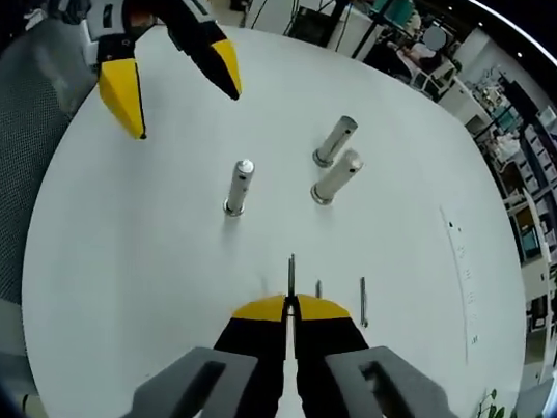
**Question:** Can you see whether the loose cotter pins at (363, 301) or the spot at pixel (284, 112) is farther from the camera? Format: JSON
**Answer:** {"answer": "spot at pixel (284, 112)"}

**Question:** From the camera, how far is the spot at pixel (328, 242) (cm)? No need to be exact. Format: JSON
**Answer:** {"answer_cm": 21}

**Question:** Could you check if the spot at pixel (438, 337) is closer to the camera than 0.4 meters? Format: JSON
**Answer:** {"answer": true}

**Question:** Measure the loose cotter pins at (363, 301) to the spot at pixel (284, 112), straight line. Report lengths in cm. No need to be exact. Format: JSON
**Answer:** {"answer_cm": 25}

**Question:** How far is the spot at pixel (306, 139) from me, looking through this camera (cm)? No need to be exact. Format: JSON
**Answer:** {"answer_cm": 26}

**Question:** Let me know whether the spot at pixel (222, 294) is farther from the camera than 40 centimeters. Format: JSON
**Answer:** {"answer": false}

